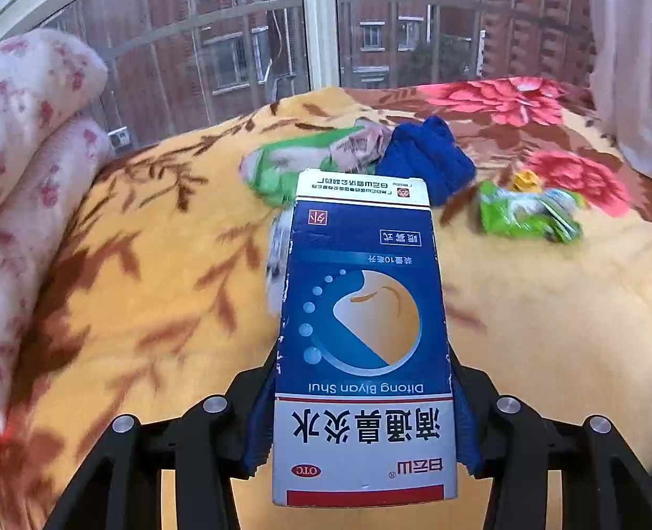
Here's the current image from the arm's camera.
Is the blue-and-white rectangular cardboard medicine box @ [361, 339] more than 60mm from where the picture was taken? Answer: Yes
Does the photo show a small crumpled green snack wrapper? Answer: Yes
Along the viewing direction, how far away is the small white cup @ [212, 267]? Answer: No small white cup in view, so I can't say.
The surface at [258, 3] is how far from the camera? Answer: Depth: 516mm.
